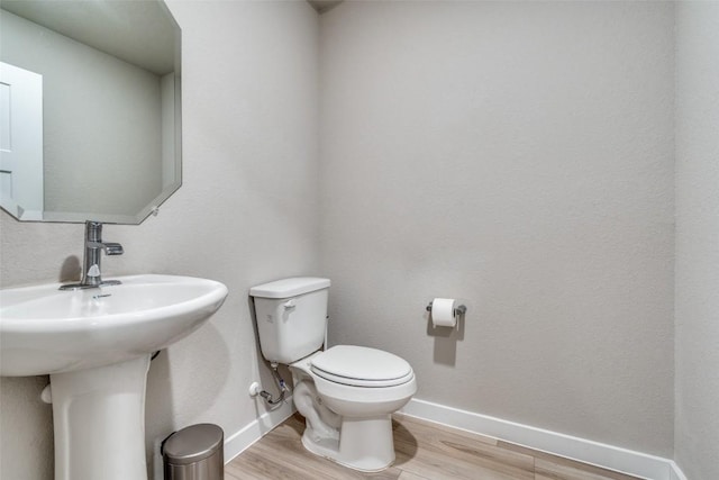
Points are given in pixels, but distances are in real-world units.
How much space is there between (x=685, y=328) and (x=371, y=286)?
1.31 m

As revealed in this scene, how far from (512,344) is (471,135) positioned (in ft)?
3.32

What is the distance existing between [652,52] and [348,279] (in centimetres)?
167

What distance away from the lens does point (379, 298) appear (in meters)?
1.90

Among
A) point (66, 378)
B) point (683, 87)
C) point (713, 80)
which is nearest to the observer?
point (66, 378)

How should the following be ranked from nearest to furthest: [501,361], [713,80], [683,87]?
[713,80] → [683,87] → [501,361]

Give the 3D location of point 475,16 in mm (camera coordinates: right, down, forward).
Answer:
(557, -1071, 1645)

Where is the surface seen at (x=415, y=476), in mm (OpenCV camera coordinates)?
(224, 949, 1380)

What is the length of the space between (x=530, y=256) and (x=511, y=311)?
0.89ft

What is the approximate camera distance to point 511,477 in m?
1.38

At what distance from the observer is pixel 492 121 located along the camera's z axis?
162cm

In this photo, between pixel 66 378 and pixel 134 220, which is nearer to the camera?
pixel 66 378

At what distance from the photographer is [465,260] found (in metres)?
1.68

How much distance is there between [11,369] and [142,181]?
0.71 meters

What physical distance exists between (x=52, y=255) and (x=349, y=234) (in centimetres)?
131

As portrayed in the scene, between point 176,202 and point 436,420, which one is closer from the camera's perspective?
point 176,202

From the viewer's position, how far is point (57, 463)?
0.84m

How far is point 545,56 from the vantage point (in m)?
1.52

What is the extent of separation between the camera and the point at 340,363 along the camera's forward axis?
1.46 meters

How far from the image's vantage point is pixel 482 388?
166cm

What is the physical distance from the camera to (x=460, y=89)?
5.53 feet

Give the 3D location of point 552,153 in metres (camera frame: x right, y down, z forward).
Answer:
(0.85, -0.38, 1.51)

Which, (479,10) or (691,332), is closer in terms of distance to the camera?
(691,332)
